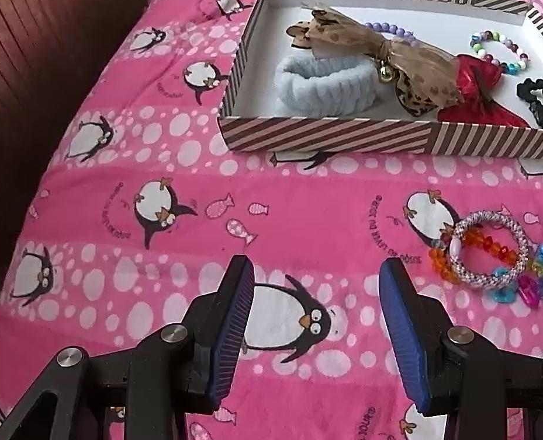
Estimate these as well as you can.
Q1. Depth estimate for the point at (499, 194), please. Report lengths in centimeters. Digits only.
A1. 22.3

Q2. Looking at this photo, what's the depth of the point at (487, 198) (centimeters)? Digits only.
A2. 22.3

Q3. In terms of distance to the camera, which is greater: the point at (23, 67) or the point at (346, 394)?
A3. point at (23, 67)

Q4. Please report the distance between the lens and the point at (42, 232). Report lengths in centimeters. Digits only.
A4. 25.6

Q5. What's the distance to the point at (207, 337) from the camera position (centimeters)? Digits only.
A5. 8.2

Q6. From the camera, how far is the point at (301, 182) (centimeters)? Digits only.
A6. 24.9

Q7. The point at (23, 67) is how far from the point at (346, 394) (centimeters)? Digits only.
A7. 49.0

